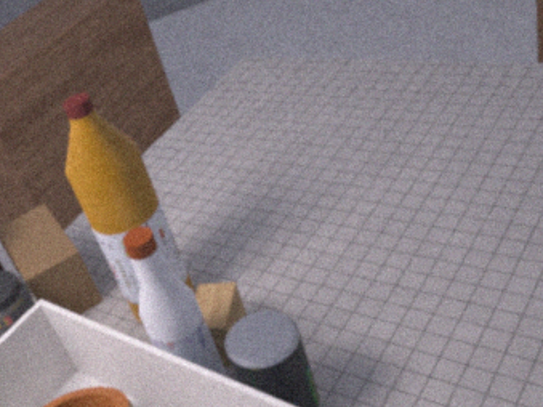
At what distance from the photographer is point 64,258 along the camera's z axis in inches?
35.98

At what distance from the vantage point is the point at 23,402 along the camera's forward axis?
81.2 cm

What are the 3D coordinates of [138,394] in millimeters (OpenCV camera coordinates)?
(-150, 217, 808)

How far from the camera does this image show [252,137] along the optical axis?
4.027 ft

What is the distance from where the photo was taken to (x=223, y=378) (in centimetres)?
66.6

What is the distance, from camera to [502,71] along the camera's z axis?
1.205 metres

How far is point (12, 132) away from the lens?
5.635ft

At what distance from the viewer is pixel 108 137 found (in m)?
0.780

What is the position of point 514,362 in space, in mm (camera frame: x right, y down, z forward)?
(237, 158, 766)

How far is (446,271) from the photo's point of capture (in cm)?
88.6

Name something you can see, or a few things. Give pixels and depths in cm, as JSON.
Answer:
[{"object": "bottle", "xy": [116, 194], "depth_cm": 79.2}]
